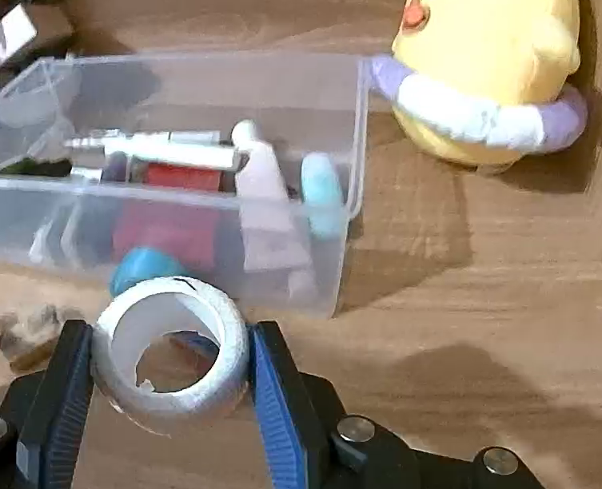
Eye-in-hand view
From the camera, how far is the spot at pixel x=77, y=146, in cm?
35.9 cm
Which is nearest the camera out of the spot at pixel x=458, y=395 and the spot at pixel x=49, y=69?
the spot at pixel x=458, y=395
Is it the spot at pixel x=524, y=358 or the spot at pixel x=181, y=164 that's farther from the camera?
the spot at pixel x=181, y=164
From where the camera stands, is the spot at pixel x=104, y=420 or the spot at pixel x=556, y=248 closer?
the spot at pixel x=104, y=420
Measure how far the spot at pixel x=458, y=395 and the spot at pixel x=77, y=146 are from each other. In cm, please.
32.5 cm
